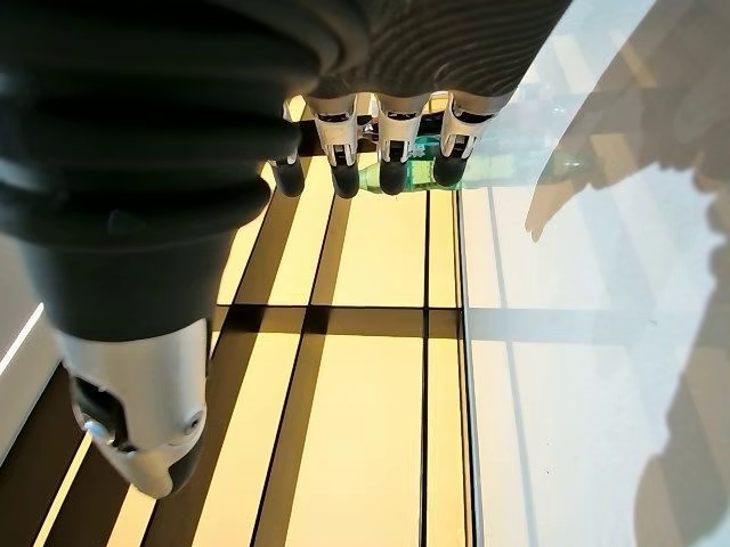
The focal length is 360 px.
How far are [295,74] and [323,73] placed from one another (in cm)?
1.0

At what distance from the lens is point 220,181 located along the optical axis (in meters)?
0.061

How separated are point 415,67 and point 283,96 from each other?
0.037 metres

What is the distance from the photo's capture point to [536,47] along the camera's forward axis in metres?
0.081

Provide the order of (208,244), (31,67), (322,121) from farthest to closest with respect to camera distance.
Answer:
1. (322,121)
2. (208,244)
3. (31,67)

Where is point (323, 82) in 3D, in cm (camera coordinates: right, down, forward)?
(-0.6, -5.1, 8.8)

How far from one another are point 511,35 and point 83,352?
0.340ft

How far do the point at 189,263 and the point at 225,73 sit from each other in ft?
0.100

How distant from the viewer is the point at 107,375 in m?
0.067

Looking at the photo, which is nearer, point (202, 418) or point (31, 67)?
point (31, 67)

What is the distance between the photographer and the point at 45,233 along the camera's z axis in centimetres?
5.0

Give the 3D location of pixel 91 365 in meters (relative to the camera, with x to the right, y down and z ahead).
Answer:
(-0.047, 0.014, 0.066)

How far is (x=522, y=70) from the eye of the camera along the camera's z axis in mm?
87

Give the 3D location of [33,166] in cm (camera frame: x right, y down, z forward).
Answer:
(-4.2, -1.6, 4.8)

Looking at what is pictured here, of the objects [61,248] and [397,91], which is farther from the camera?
[397,91]

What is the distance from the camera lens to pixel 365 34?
6.5 centimetres

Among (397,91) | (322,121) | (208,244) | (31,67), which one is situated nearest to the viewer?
(31,67)

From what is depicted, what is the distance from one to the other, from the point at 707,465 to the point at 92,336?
20.1cm

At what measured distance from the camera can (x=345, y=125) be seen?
149 millimetres

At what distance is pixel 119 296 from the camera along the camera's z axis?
0.196ft

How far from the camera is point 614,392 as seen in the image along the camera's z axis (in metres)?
0.174

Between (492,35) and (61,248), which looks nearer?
(61,248)

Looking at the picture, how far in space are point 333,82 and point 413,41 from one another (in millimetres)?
22
